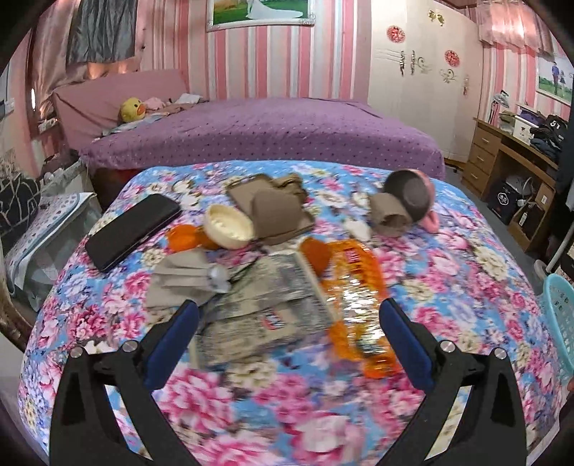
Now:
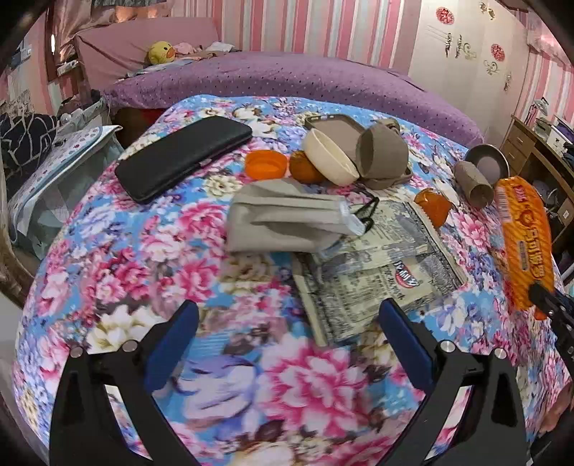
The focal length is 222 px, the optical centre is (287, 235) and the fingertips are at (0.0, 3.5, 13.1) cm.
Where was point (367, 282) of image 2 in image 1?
[236, 326]
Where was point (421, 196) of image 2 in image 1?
[303, 246]
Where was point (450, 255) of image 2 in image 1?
[328, 297]
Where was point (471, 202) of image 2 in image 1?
[385, 233]
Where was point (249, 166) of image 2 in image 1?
[170, 241]
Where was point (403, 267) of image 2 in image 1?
[272, 313]
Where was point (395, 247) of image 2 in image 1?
[264, 296]
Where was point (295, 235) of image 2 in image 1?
[185, 295]
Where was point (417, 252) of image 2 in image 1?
[286, 299]
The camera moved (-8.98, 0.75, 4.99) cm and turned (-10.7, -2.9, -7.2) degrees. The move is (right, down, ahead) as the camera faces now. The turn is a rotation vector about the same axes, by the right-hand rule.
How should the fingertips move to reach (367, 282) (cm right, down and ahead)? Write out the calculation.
Match in image 1: (236, 326)
Lens distortion: too large to triangulate
Depth ~ 12.9 cm
Right of the camera ~ 5.0 cm
Down from the camera ~ 2.9 cm
Offset = (right, down, depth) - fingertips = (5.0, 2.9, 12.9) - (0.0, 3.5, 13.1) = (5.0, -0.6, -0.2) cm
Between the fingers? maybe
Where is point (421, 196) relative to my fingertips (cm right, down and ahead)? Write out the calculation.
Match in image 1: (303, 246)
Lens distortion: too large to triangulate
Depth ~ 17.2 cm
Right of the camera ~ 12.1 cm
Down from the camera ~ -3.6 cm
Offset = (right, down, depth) - fingertips = (12.1, -3.6, 17.2) - (0.0, 3.5, 13.1) = (12.1, -7.1, 4.1) cm
Between the fingers? no
